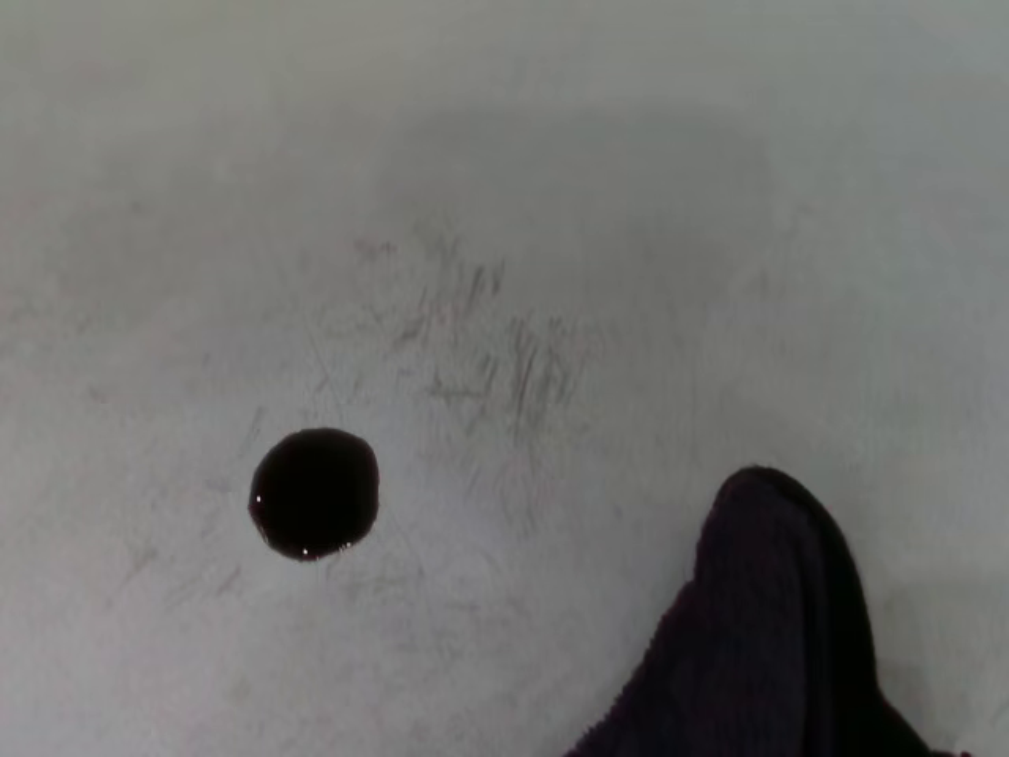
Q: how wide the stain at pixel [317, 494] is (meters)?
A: 0.030 meters
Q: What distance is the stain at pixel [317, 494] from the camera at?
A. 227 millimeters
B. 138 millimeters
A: A
